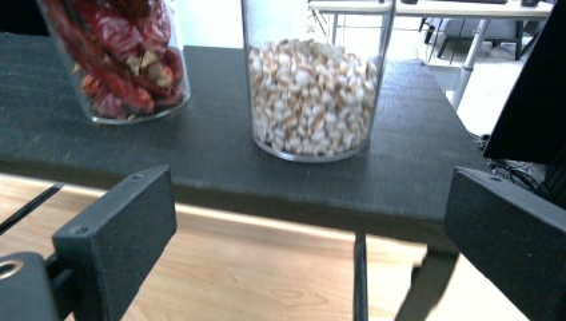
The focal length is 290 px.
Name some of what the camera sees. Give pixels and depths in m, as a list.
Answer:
- matt black rough-grained shelf (220, 161): 0.141 m

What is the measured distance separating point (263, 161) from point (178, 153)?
0.044 m

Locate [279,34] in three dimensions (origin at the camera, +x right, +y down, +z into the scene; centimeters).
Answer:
(-0.1, -5.1, 11.7)

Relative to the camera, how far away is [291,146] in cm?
13.7

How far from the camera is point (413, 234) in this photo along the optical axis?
4.65 inches

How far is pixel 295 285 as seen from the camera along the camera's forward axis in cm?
28.0

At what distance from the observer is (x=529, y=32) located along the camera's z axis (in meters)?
3.210

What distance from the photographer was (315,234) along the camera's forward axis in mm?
334

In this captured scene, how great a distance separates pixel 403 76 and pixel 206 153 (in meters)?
0.178

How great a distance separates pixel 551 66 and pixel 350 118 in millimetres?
1311

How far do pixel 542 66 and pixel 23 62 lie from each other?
1.405 metres

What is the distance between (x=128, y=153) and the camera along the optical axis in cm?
14.6

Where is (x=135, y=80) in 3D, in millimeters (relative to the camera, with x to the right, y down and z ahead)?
(-81, -44, 159)

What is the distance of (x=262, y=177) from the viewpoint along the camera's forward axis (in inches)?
5.16

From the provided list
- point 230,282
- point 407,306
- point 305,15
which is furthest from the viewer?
point 230,282

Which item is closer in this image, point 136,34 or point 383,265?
point 136,34

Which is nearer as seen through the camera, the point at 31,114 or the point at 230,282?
the point at 31,114

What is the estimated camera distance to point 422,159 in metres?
0.144
